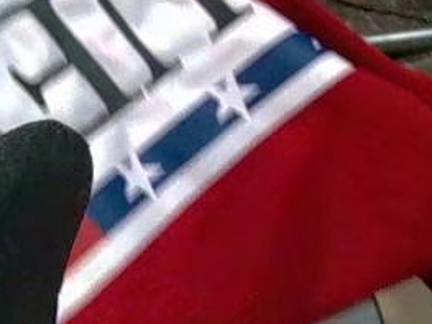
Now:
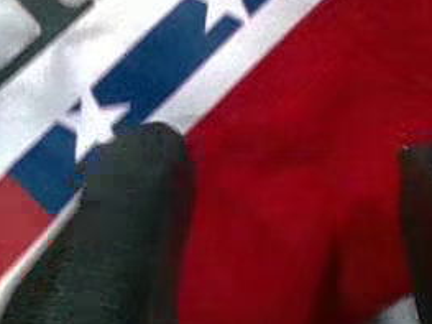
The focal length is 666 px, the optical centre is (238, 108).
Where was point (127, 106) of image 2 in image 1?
[158, 165]
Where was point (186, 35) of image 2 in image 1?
[204, 122]
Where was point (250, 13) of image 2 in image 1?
[249, 112]
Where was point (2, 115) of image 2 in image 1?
hidden
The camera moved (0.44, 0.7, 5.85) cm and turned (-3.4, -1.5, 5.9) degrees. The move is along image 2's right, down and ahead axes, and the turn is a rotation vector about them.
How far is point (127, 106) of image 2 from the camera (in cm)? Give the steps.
Match in image 1: (158, 165)
Lens distortion: small
Without the rotation = (158, 165) rotated by (3.4, 1.5, -5.9) degrees = (180, 132)
Disparity in x = 180 − 127 = 53 px
Pixels from centre = 180 − 238 = -58 px
Depth = (focal length × move right − pixels from centre × move ahead) ÷ disparity = (666 × 0.44 − (-58) × 5.85) ÷ 53 = (293.04 − (-339.3)) ÷ 53 = 632.34 ÷ 53 = 11.9 cm
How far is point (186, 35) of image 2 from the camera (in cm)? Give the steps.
Match in image 1: (204, 122)
Lens distortion: small
Without the rotation = (204, 122) rotated by (3.4, 1.5, -5.9) degrees = (221, 85)
Disparity in y = 85 − 35 = 50 px
Pixels from centre = 85 − 108 = -23 px
Depth = (focal length × move down − pixels from centre × move ahead) ÷ disparity = (666 × 0.7 − (-23) × 5.85) ÷ 50 = (466.2 − (-134.55)) ÷ 50 = 600.75 ÷ 50 = 12.0 cm
